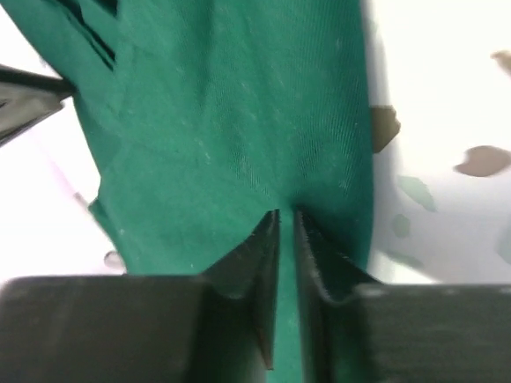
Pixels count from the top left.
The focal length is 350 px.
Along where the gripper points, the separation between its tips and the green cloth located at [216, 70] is 1.3 in.
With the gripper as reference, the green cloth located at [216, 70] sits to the left.
